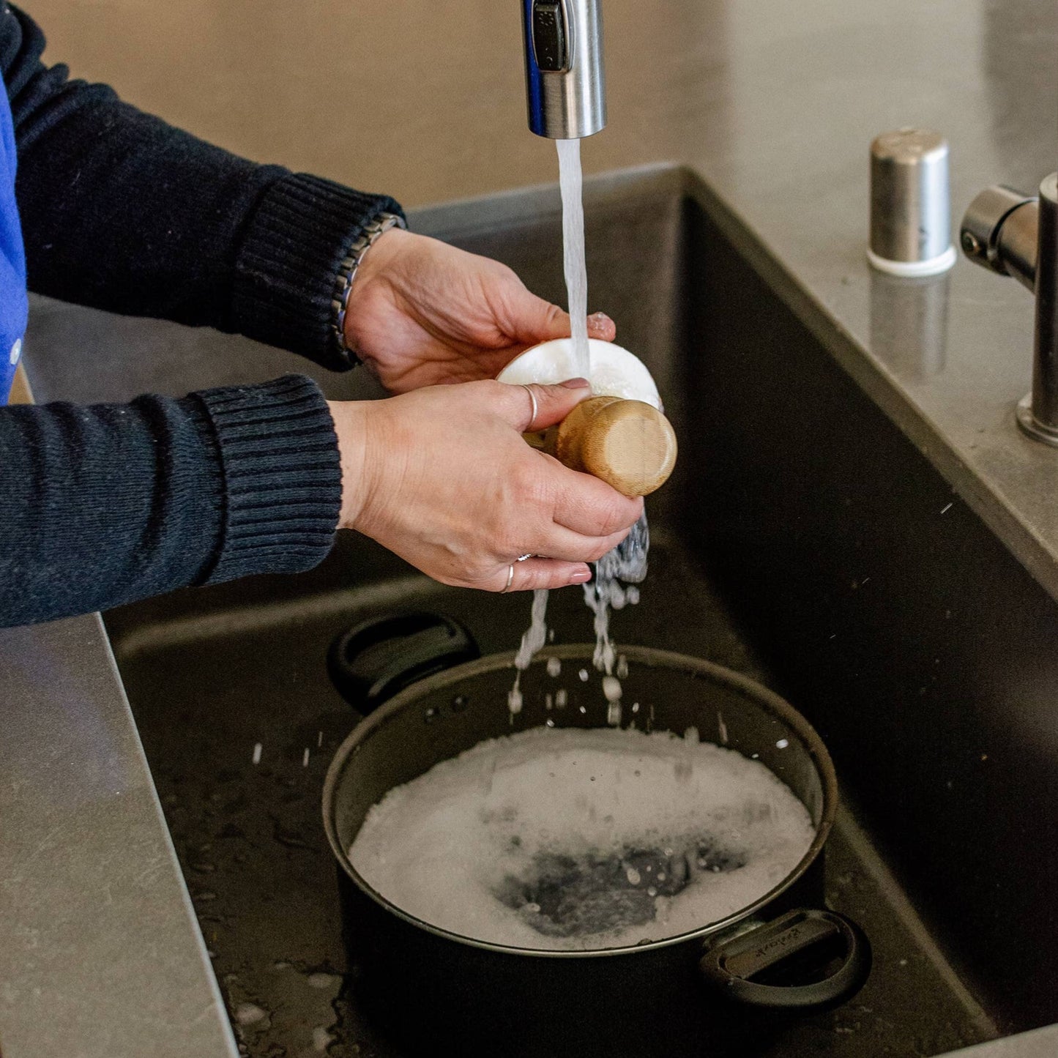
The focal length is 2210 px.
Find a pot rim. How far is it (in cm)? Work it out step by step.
Location: (584, 652)
Opposite edges: (326, 791), (834, 779)
Apparent span = √((834 - 326)² + (791 - 779)²) = 508 px
Physical span ≈ 22.6 cm
Distance from the camera = focal length × physical span / apparent span = 2210 × 22.6 / 508 = 98.3 cm
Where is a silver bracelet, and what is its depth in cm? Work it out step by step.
Location: (351, 273)
Opposite edges: (339, 351), (380, 213)
Apparent span = √((380 - 339)² + (351 - 213)²) = 144 px
Physical span ≈ 6.9 cm
Distance from the camera = focal length × physical span / apparent span = 2210 × 6.9 / 144 = 105.9 cm
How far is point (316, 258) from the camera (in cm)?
105.4
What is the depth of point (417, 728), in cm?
103.2
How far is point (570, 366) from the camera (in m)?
0.968
